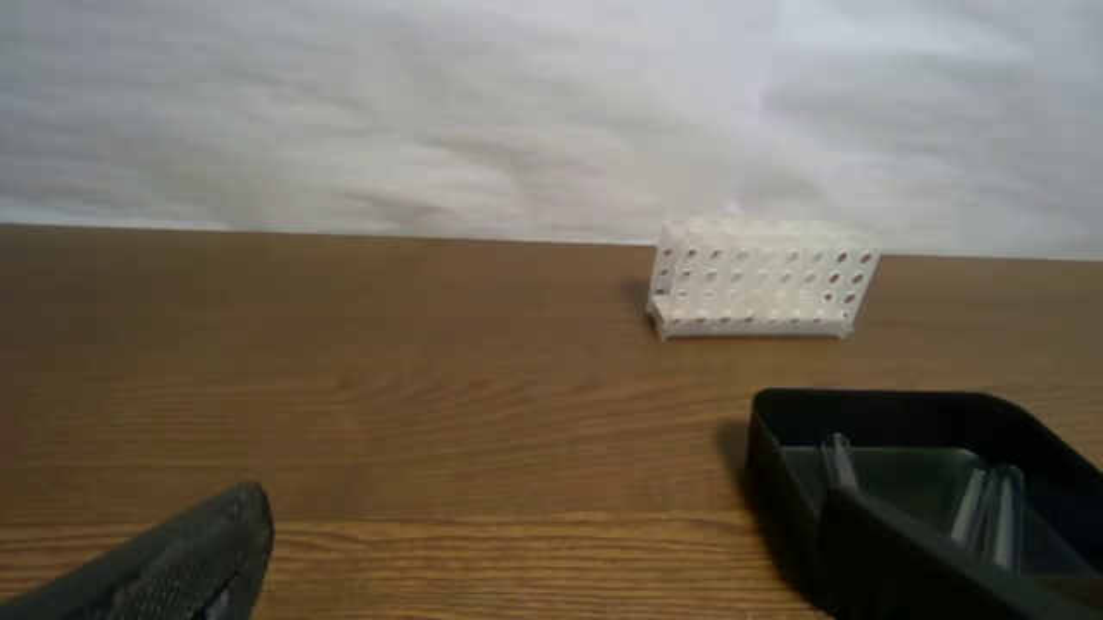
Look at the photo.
Measured along its longest side, the white perforated rack seen at <755, 276> is about 19 cm.
The white perforated rack seen at <755, 276> has a width of 10 cm.
In camera coordinates, the white perforated rack seen at <755, 276> has a depth of 46 cm.
